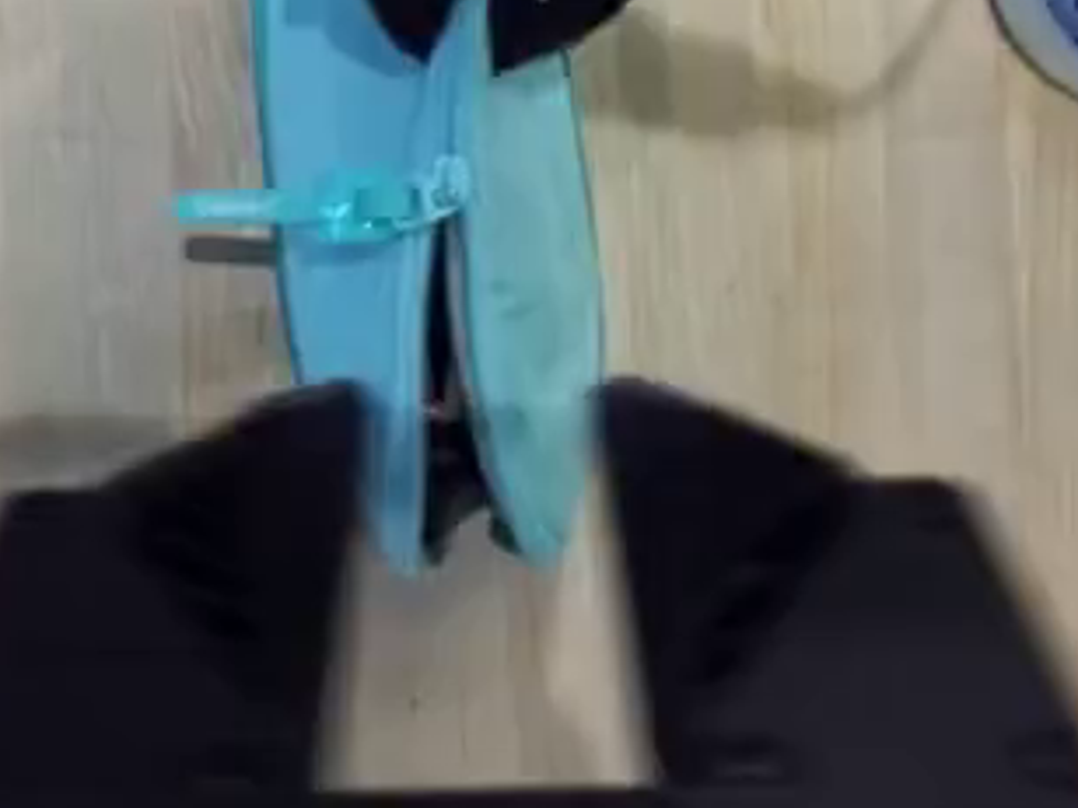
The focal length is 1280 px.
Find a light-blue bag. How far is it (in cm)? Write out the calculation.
Pixel: (414, 152)
Endpoints: (278, 243), (566, 70)
Apparent size = sqrt((566 - 278)**2 + (243 - 70)**2) = 336 px
Actual size ~ 8.6 cm
Depth = focal length * actual size / apparent size = 1280 * 8.6 / 336 = 32.8 cm
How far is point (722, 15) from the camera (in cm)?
40.6
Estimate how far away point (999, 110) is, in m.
0.430
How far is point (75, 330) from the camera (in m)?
0.357
